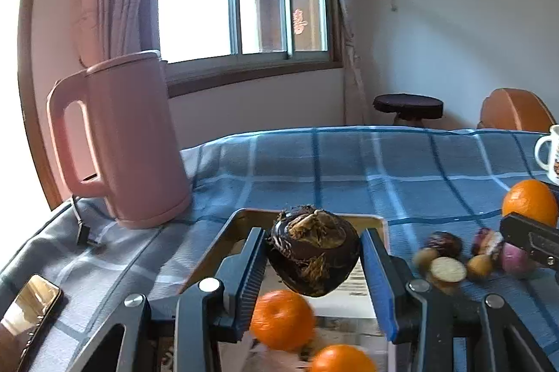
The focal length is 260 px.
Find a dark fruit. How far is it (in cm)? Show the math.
Location: (314, 247)
Edges: (271, 231), (351, 271)
Size in pixels = sqrt((351 - 271)^2 + (271 - 231)^2) = 89 px
Physical size ≈ 3.9 cm
Distance = focal length * physical size / size in pixels = 260 * 3.9 / 89 = 11.4 cm
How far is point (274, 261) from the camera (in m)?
0.109
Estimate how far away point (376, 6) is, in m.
2.255
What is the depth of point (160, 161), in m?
0.314
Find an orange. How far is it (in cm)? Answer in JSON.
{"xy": [341, 369], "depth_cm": 12.0}
